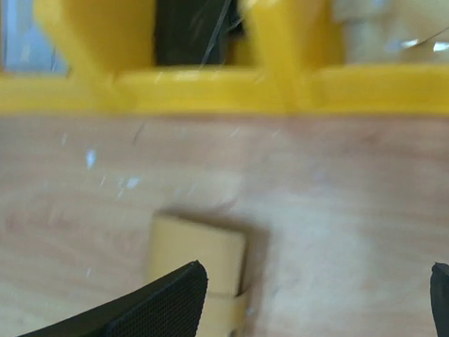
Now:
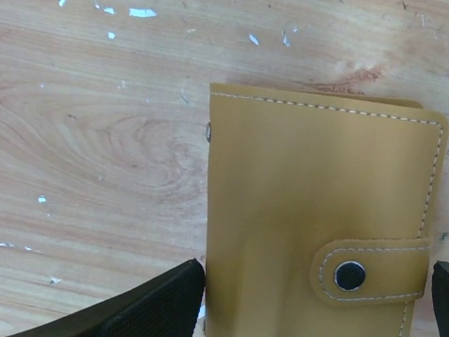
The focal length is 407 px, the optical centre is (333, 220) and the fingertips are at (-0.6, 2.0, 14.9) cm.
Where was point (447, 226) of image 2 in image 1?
[277, 285]
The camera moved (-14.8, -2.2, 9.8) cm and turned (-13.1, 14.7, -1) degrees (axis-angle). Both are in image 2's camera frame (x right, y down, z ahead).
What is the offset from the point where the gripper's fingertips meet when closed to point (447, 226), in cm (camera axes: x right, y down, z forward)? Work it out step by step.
In image 1: (277, 285)
Lens distortion: small
With the camera's turn undone = (277, 285) rotated by (13.1, -14.7, 1) degrees = (165, 190)
Disparity in x = 165 - 447 = -282 px
Pixels from centre = 165 - 333 = -168 px
Depth = (focal length × move right - pixels from centre × move ahead) / disparity = (407 × (-14.8) - (-168) × 9.8) / (-282) = (-6023.6 - (-1646.4)) / (-282) = -4377.2 / (-282) = 15.5 cm
Right of the camera = (x - centre x) × depth / focal length = (447 - 333) × 15.5 / 407 = 4.3 cm
Down from the camera = (y - centre y) × depth / focal length = (226 - 220) × 15.5 / 407 = 0.2 cm
Offset = (right, down, depth) - fingertips = (4.3, 0.2, 15.5) - (-0.6, 2.0, 14.9) = (4.9, -1.8, 0.6) cm
Would closing now pinch that exact spot? no
